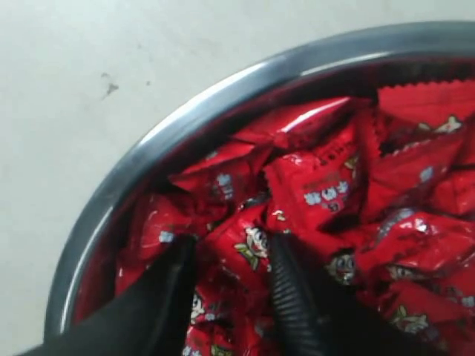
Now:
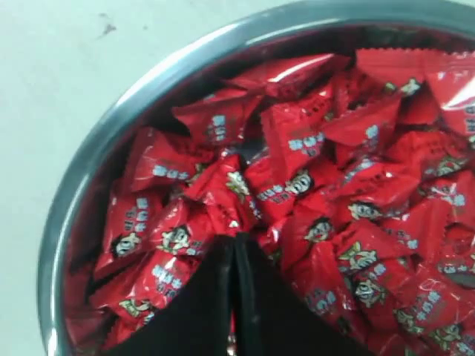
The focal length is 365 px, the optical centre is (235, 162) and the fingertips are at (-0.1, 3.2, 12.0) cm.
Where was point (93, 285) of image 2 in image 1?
out of view
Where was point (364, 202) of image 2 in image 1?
[405, 267]
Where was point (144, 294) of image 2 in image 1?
out of view
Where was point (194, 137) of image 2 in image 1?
[199, 199]
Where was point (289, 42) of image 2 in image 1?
[300, 88]
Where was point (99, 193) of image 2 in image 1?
[103, 266]
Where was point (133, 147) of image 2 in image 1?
[135, 215]
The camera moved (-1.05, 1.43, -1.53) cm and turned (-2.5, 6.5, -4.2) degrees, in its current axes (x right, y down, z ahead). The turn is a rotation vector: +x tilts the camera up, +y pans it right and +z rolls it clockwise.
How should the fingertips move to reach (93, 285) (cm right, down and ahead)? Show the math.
Match in image 1: out of view, so can't triangulate
Estimated depth ≈ 15.3 cm
Right of the camera = (x - centre x) * depth / focal length = (93 - 235) * 15.3 / 365 = -6.0 cm
Down from the camera = (y - centre y) * depth / focal length = (285 - 162) * 15.3 / 365 = 5.2 cm
Offset = (right, down, depth) - fingertips = (-6.0, 5.2, 15.3) - (-0.1, 3.2, 12.0) = (-5.9, 2.0, 3.3) cm
Between the fingers? no
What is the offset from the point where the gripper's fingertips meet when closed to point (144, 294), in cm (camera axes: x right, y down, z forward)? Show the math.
Match in image 1: out of view, so can't triangulate
Estimated depth ≈ 15.7 cm
Right of the camera = (x - centre x) * depth / focal length = (144 - 235) * 15.7 / 365 = -3.9 cm
Down from the camera = (y - centre y) * depth / focal length = (294 - 162) * 15.7 / 365 = 5.7 cm
Offset = (right, down, depth) - fingertips = (-3.9, 5.7, 15.7) - (-0.1, 3.2, 12.0) = (-3.8, 2.5, 3.7) cm
Between the fingers? no
